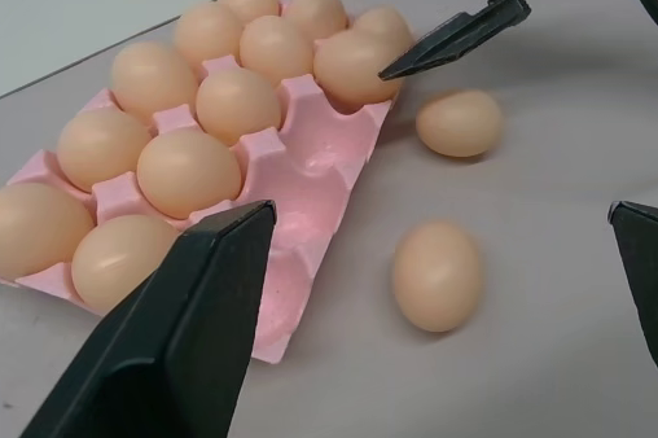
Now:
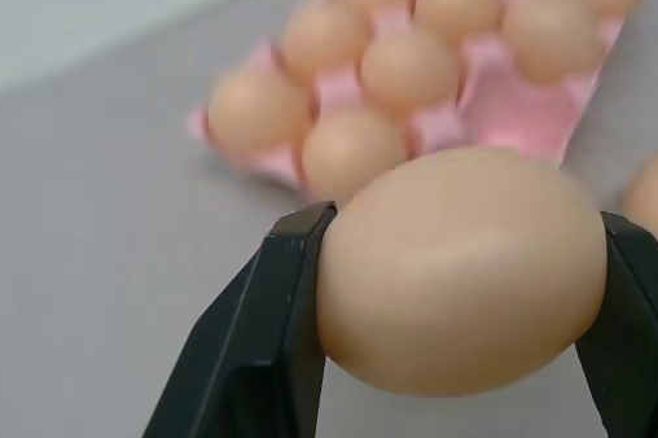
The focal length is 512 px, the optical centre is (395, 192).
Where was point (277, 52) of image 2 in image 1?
[54, 159]
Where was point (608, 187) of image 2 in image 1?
[389, 252]
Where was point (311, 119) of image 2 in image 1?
[90, 230]
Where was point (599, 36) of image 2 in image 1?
[366, 120]
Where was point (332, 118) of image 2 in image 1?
[102, 229]
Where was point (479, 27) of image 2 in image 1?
[257, 121]
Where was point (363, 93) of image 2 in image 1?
[141, 199]
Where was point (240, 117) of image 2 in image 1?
[7, 240]
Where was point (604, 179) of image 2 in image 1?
[386, 245]
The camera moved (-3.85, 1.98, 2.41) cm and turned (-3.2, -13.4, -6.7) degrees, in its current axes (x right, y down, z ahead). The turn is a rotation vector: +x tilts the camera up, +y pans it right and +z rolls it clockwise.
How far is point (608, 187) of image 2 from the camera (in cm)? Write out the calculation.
Same point in image 1: (389, 252)
Lens distortion: small
With the camera's turn undone = (389, 252) rotated by (3.2, 13.4, 6.7) degrees = (505, 230)
Shift in x = 505 - 608 = -103 px
Pixels from centre = 505 - 395 = 110 px
Depth = (focal length · move right - pixels from centre · move ahead) / shift = (512 · (-3.85) - 110 · 2.41) / (-103) = (-1971.2 - 265.1) / (-103) = -2236.3 / (-103) = 21.7 cm
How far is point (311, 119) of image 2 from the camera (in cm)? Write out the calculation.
Same point in image 1: (90, 230)
Lens distortion: small
With the camera's turn undone = (90, 230) rotated by (3.2, 13.4, 6.7) degrees = (234, 173)
Shift in x = 234 - 311 = -77 px
Pixels from centre = 234 - 395 = -161 px
Depth = (focal length · move right - pixels from centre · move ahead) / shift = (512 · (-3.85) - (-161) · 2.41) / (-77) = (-1971.2 - (-388.01)) / (-77) = -1583.19 / (-77) = 20.6 cm
